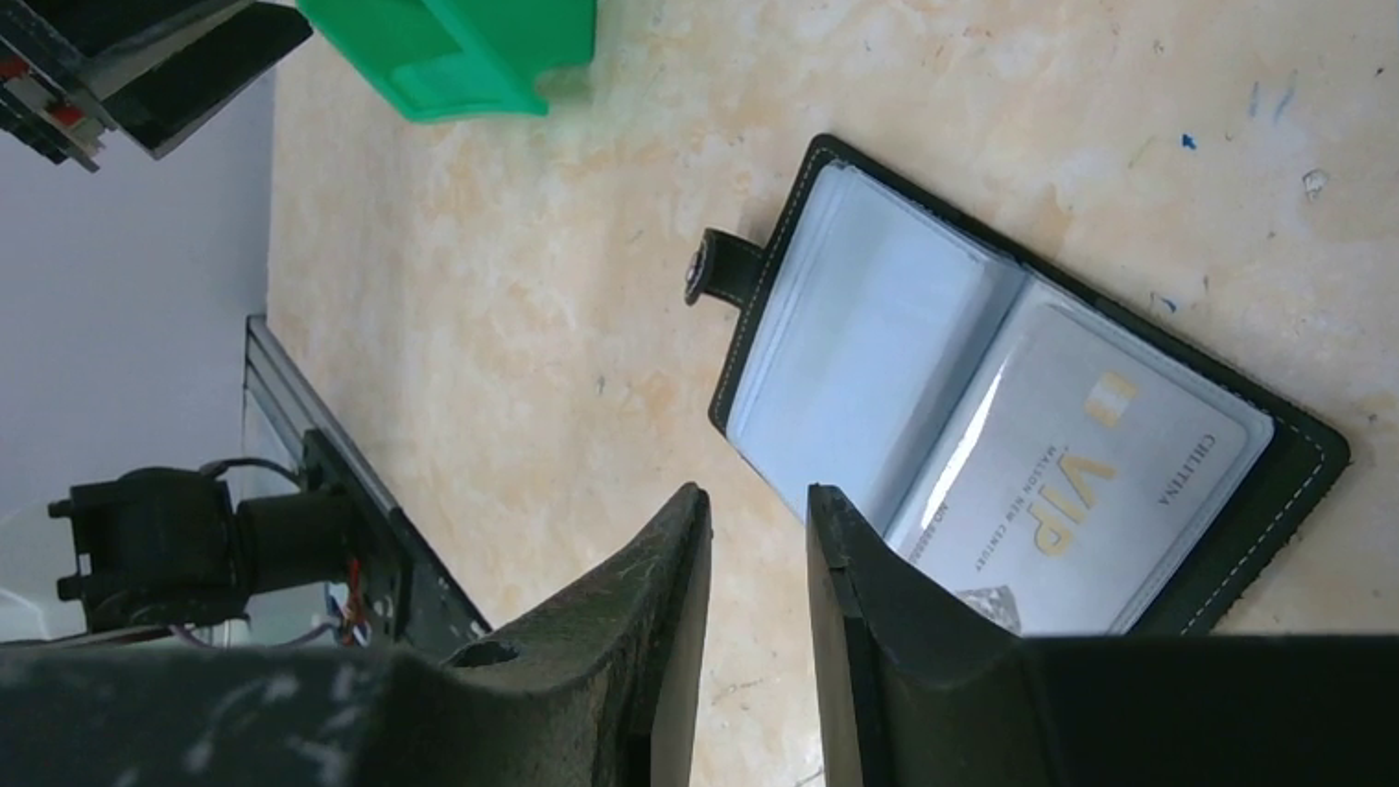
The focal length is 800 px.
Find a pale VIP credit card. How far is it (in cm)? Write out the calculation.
Pixel: (1099, 448)
Edges: (955, 412), (1186, 552)
Apparent size = √((1186 − 955)² + (552 − 412)²) = 270 px
Actual size ≈ 6.1 cm
Distance from the camera = focal length × actual size / apparent size = 800 × 6.1 / 270 = 18.1 cm
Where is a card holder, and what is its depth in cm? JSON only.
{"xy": [1294, 467], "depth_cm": 15.3}
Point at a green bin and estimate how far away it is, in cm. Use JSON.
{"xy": [452, 15], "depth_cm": 26.8}
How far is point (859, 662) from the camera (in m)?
0.077
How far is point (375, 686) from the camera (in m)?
0.033
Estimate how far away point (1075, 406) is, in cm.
18.0
